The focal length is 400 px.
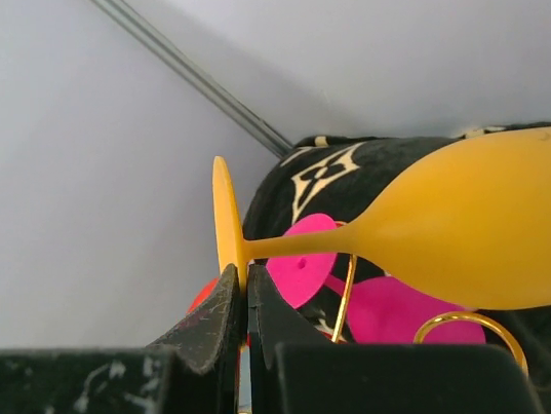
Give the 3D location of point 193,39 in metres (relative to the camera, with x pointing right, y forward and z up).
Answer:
(-0.148, 0.723, 0.301)

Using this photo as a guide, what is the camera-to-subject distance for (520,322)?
1.204 ft

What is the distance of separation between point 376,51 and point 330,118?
0.219 m

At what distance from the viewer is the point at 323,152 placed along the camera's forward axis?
26.21 inches

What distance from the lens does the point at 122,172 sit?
2.548 feet

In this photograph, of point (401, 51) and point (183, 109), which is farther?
point (183, 109)

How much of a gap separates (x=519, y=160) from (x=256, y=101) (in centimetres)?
71.0

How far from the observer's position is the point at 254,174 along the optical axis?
2.989ft

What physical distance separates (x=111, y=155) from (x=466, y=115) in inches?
24.02

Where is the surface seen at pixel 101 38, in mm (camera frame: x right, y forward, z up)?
(-325, 736, 313)

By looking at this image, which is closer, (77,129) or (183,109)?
(77,129)

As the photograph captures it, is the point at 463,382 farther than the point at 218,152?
No

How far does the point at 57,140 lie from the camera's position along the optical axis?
0.718 m

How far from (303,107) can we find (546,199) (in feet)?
2.063

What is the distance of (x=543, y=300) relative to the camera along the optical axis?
15.6cm

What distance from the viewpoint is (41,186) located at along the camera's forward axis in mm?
712

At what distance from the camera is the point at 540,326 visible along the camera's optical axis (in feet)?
1.222

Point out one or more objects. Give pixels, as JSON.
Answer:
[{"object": "orange wine glass", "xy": [475, 228]}]
